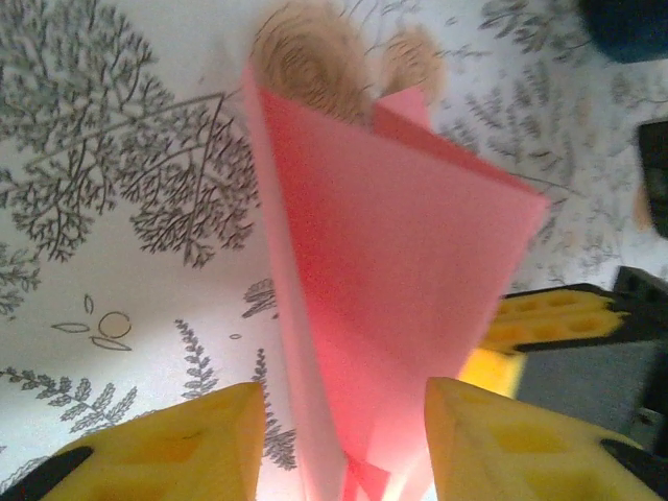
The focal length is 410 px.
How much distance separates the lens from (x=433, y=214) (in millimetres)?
87

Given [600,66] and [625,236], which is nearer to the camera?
[600,66]

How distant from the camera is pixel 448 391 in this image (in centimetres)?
8.1

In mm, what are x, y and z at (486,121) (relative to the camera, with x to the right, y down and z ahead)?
(63, -55, 171)

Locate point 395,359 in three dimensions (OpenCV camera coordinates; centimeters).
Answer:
(1.5, 2.7, 10.3)

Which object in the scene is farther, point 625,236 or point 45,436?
point 625,236

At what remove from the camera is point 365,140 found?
92mm

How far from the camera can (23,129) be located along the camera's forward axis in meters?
0.089

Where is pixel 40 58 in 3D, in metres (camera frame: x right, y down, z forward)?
(-0.066, -0.042, 0.089)

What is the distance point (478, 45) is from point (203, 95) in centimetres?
11.4

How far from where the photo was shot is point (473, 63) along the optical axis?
0.529ft

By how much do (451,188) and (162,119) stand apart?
2.94 inches

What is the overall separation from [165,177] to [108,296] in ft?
0.112

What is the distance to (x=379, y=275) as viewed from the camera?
0.097m

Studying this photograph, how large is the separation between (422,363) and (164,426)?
5.9 cm

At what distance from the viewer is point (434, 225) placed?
0.088m

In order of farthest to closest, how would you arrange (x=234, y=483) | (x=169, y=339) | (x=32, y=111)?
(x=169, y=339) > (x=32, y=111) > (x=234, y=483)

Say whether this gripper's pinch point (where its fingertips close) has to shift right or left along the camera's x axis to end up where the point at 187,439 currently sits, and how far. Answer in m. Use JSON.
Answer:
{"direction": "left", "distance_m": 0.029}

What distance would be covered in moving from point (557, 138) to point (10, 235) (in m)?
0.221

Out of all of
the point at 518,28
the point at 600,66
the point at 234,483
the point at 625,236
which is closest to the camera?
the point at 234,483

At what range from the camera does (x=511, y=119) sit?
7.09 inches

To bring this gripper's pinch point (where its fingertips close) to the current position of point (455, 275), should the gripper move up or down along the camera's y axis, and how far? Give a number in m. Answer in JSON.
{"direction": "up", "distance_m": 0.029}

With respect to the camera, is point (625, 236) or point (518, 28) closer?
point (518, 28)

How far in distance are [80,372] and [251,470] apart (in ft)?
0.181

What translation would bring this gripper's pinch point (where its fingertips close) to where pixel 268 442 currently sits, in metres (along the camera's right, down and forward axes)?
(-0.025, 0.031, 0.044)

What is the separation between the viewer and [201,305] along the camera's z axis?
11.8 centimetres

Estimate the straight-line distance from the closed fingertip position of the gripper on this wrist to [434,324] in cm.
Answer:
2.7
